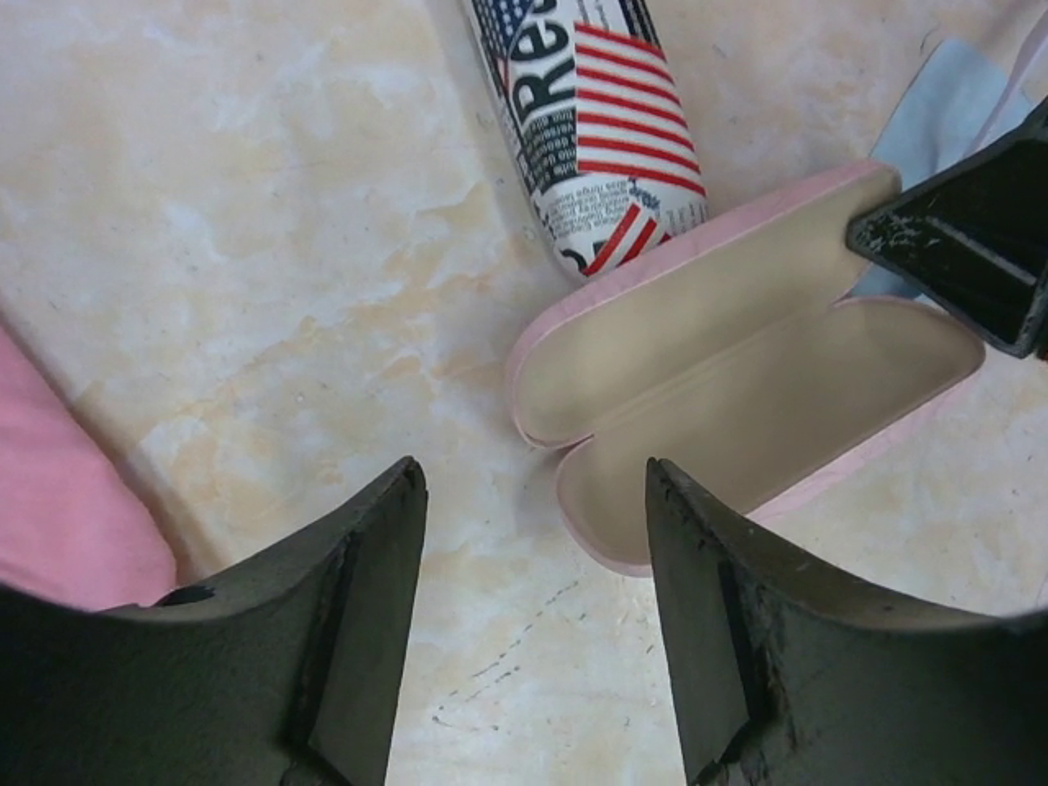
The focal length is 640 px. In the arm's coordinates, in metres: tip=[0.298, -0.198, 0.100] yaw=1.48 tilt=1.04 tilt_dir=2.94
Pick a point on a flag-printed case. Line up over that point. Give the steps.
Flag-printed case: at (583, 133)
Going straight down, the gripper lands at: (495, 484)
Error right in the image ≈ 0.022 m
Error up in the image ≈ 0.112 m
Image right, in the arm's axes = (cos(yaw), sin(yaw)) = (cos(1.48), sin(1.48)) = (0.091, 0.996)
Image up, in the arm's axes = (-sin(yaw), cos(yaw)) = (-0.996, 0.091)
Move = error right × image right + error up × image up = 0.022 × (0.091, 0.996) + 0.112 × (-0.996, 0.091) = (-0.110, 0.032) m
Goal = tip + move = (0.298, -0.198) + (-0.110, 0.032) = (0.188, -0.166) m
Length of the move = √((-0.110)² + 0.032²) = 0.115 m
Lined up to begin with (within 0.02 m)? 0.115 ≥ 0.02, so no
